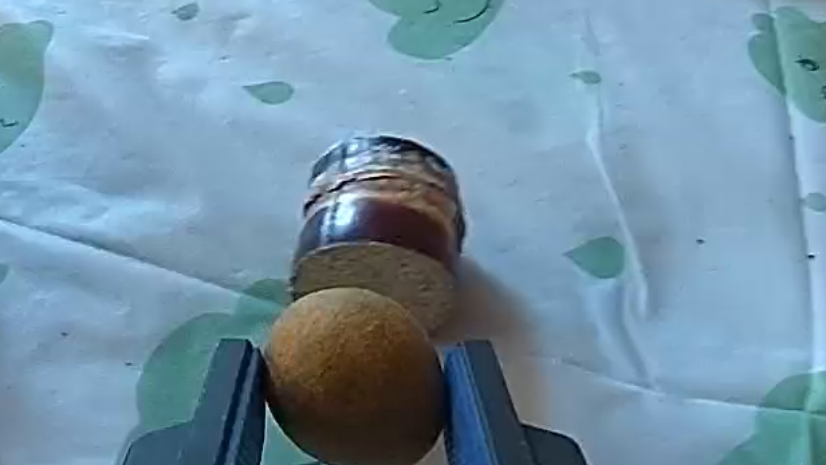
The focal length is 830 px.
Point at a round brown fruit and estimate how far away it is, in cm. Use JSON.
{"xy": [354, 367], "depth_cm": 11.0}
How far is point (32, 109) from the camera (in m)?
0.225
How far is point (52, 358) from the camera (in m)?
0.166
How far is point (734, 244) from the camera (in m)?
0.181
